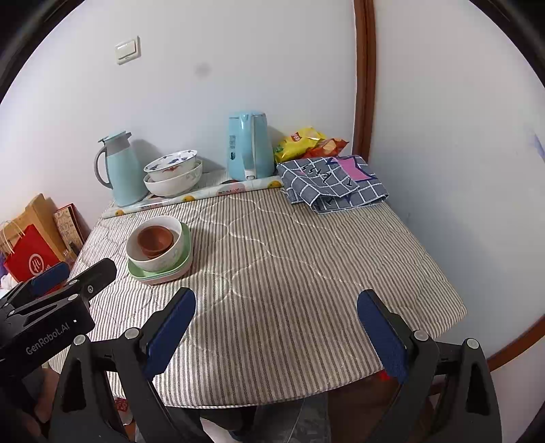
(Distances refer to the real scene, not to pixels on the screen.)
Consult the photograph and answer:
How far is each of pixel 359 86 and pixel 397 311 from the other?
0.732 m

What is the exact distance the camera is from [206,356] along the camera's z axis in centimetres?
25.2

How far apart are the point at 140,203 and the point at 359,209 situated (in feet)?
2.050

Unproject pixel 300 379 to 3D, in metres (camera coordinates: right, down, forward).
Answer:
(0.031, 0.196, 0.228)

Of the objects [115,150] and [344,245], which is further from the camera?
[115,150]

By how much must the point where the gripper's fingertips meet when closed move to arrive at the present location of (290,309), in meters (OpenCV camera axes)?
(0.020, 0.084, 0.182)

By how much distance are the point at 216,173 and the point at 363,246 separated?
20.95 inches

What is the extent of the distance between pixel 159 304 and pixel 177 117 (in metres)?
0.580

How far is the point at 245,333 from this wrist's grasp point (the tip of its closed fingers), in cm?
19.6

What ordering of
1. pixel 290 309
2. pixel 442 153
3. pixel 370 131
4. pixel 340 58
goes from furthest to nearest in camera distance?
pixel 370 131 > pixel 340 58 > pixel 442 153 > pixel 290 309

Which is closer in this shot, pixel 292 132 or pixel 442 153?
pixel 442 153

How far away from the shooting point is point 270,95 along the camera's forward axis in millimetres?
589

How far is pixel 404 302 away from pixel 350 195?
31.2 centimetres

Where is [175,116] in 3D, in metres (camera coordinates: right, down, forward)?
(-0.337, -0.385, 0.558)

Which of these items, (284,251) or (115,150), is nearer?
(284,251)

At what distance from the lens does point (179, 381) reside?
0.217m

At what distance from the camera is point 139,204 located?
0.530m

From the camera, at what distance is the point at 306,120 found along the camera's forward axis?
2.193 ft

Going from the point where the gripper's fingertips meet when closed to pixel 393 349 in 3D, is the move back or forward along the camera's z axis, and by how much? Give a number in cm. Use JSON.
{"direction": "back", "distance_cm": 6.1}

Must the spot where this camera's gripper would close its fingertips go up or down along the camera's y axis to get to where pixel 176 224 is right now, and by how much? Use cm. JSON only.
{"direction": "up", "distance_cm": 5.1}

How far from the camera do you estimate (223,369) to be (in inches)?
9.35

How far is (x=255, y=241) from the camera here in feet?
1.419

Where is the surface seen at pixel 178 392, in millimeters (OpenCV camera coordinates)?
(-136, 222, 204)

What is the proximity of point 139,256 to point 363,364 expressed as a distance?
0.418m

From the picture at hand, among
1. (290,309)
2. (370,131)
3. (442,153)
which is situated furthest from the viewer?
(370,131)

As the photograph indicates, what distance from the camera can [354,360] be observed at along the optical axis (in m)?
0.242

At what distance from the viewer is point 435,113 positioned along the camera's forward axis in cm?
35.8
